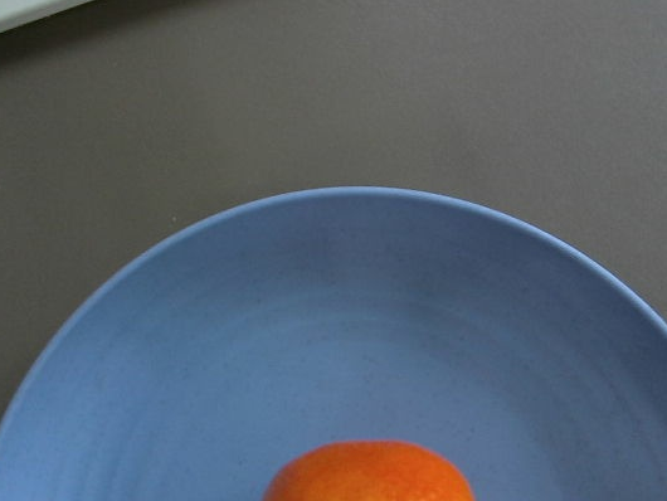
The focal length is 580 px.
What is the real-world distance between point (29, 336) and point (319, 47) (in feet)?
0.49

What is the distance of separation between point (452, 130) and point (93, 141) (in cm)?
13.4

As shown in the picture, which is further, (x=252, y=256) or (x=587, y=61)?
(x=587, y=61)

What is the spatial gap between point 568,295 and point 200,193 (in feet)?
0.42

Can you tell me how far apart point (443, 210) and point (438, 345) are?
1.87 inches

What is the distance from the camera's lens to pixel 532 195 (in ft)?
0.68

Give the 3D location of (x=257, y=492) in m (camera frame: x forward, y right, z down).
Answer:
(0.193, -0.025, 0.080)

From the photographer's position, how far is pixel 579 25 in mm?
217

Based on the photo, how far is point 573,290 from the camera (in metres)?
0.18

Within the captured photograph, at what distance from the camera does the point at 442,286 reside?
0.19m

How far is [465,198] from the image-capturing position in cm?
20.8

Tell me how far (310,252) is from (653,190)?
0.12 m

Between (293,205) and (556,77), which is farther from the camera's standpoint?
(556,77)

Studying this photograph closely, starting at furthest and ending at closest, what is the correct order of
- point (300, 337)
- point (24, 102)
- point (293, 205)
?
point (24, 102)
point (300, 337)
point (293, 205)

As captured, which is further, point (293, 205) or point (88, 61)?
point (88, 61)

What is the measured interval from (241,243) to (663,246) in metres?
0.14

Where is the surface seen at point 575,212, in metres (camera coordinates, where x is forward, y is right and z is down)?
(0.206, 0.084, -0.013)

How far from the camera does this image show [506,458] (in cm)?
19.2

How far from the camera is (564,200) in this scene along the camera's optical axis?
8.15 inches

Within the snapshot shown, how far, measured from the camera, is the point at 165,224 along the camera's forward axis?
211 millimetres

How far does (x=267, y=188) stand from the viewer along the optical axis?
0.693ft

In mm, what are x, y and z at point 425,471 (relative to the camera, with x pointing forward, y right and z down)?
(137, 21, 51)

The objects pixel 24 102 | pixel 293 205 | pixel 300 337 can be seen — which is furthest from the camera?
pixel 24 102
